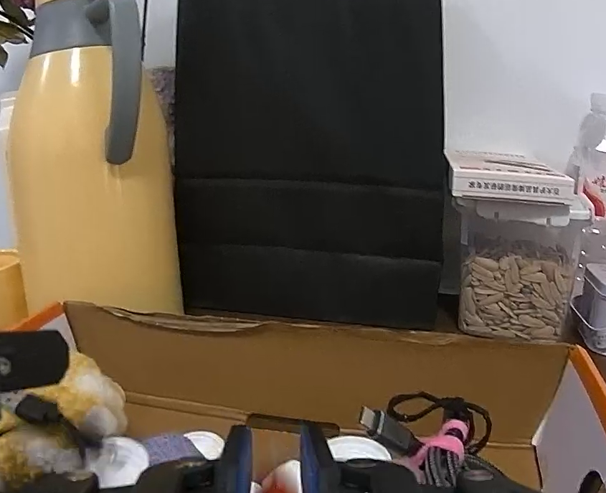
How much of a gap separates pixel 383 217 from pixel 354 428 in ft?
0.672

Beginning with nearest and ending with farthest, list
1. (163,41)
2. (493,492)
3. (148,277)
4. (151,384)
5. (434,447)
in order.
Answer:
1. (493,492)
2. (434,447)
3. (151,384)
4. (148,277)
5. (163,41)

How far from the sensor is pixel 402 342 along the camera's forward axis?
0.285 metres

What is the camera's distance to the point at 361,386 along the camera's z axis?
0.298 meters

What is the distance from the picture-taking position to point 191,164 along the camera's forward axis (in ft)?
1.654

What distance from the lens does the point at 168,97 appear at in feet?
1.672

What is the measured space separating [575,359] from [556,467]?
5.8cm

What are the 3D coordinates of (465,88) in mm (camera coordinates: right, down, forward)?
(169, -166, 521)

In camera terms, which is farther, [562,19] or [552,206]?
[562,19]

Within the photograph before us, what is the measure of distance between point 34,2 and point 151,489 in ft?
1.555

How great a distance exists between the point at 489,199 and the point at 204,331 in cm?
23.3

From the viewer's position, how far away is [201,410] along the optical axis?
1.073 feet

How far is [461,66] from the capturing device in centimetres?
51.6

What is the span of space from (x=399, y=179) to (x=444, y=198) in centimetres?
4.1

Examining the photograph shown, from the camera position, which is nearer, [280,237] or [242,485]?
[242,485]

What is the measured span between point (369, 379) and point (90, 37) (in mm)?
320

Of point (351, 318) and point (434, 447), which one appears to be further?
point (351, 318)

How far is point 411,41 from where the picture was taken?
0.413m

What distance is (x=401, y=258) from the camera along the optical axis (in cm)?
46.0

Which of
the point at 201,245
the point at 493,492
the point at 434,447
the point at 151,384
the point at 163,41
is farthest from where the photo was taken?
the point at 163,41

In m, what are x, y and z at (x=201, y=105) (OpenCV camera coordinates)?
(-0.094, -0.136, 0.490)

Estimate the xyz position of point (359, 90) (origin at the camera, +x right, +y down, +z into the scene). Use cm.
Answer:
(4.9, -13.3, 44.1)

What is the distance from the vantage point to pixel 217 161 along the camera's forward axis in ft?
1.629
